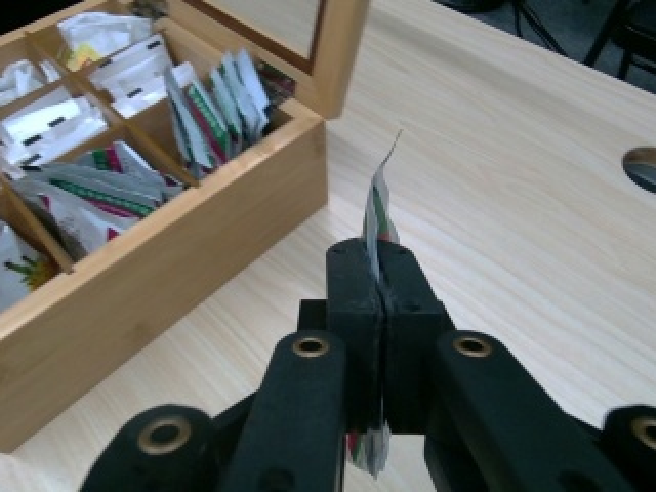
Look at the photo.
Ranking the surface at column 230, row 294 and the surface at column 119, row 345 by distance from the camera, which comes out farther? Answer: surface at column 230, row 294
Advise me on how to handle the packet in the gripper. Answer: Grip it gently to avoid tearing it.
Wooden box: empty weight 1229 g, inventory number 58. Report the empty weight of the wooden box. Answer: The wooden box weighs 1229 g when empty.
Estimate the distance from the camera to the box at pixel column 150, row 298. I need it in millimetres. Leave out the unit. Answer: 232
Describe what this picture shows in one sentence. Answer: A black gripper holds a thin packet upright above a light wood-grain table, beside an open wooden box with compartments full of similar packets.
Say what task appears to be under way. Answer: The gripper seems to be moving a small packet into or out of the compartmented box.
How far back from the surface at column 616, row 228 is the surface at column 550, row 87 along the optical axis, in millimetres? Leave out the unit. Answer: 86
